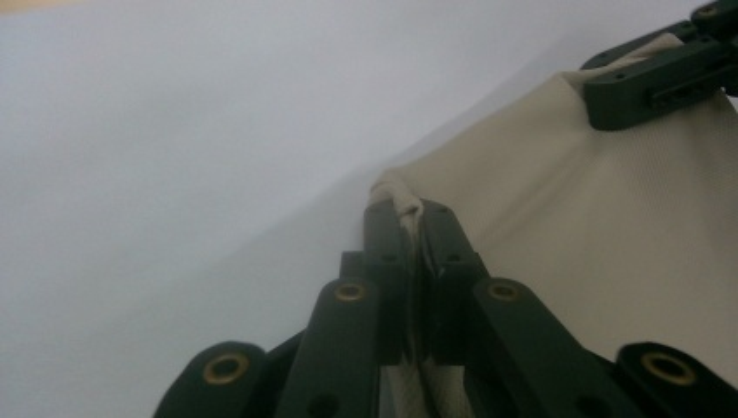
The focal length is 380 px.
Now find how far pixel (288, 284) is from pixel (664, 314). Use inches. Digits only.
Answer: 5.2
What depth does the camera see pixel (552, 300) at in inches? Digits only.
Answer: 4.8
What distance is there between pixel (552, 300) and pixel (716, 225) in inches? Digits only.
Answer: 4.0
